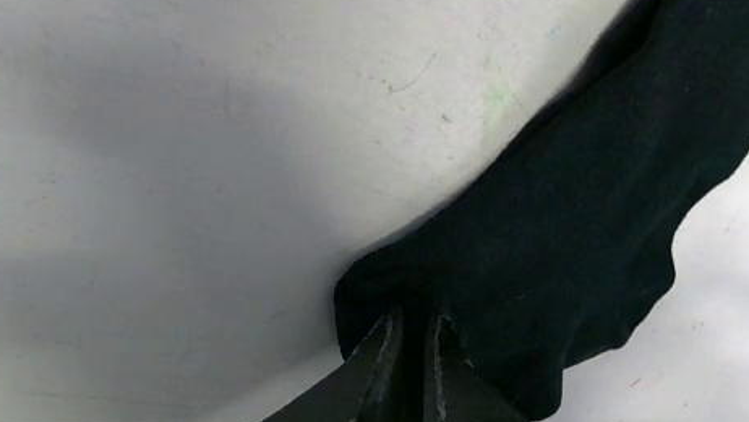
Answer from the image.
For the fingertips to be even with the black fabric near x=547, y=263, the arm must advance 2.8 centimeters.
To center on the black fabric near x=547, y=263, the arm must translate right.
